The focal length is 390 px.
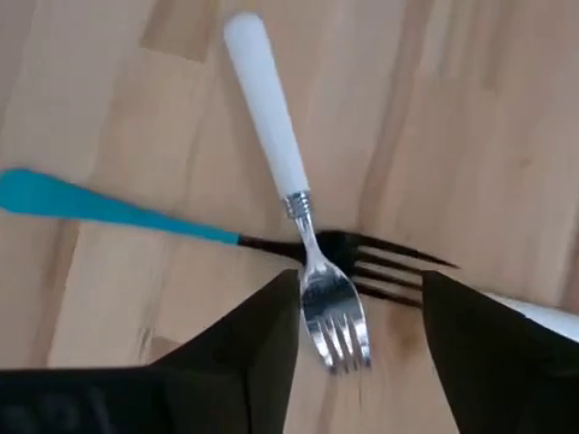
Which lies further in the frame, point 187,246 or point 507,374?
point 187,246

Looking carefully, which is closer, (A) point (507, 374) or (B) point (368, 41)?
(A) point (507, 374)

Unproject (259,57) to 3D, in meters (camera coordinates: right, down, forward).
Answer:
(-0.012, -0.069, 0.170)

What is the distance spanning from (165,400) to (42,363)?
18.8cm

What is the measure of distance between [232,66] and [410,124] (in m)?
0.08

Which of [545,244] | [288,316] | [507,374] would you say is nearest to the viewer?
[507,374]

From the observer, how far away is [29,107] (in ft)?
0.62

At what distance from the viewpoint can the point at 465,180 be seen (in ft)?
0.55

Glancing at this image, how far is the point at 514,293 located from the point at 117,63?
207mm

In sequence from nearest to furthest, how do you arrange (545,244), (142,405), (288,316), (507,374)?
(142,405)
(507,374)
(288,316)
(545,244)

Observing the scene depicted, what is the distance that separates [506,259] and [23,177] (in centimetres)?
22.1

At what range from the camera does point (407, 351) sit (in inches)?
6.74

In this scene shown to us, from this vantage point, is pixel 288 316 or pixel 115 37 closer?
pixel 288 316

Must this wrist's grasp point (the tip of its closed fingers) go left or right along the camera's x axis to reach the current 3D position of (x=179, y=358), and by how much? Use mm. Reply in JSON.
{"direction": "left", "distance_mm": 38}

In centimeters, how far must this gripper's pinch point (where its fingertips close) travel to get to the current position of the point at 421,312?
7.8

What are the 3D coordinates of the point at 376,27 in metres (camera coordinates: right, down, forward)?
(0.040, -0.085, 0.172)

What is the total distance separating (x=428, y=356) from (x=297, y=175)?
0.10 metres

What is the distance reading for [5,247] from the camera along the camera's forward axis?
0.19 metres

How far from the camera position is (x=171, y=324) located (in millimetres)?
182

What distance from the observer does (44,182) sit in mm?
187

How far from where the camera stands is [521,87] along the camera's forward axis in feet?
0.54

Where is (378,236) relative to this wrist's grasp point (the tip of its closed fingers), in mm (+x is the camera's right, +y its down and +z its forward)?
(19, -10, 65)

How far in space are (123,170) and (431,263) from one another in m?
0.14

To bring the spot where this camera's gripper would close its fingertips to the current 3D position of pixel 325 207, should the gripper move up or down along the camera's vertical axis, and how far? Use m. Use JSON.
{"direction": "up", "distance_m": 0.023}

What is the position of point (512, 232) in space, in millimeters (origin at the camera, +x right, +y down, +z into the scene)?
(100, 7, 166)

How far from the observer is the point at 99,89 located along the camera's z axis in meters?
0.18

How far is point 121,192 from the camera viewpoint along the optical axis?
0.18 m
